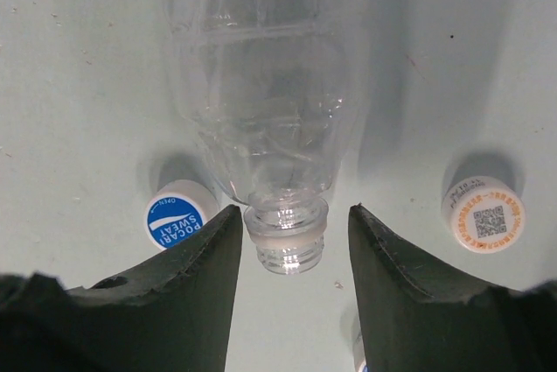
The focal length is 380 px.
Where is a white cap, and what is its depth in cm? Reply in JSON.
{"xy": [487, 220], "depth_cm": 14.8}
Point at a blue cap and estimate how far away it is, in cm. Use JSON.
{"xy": [176, 220], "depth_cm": 15.8}
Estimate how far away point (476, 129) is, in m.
0.151
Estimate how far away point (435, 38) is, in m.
0.144
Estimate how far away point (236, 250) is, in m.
0.135
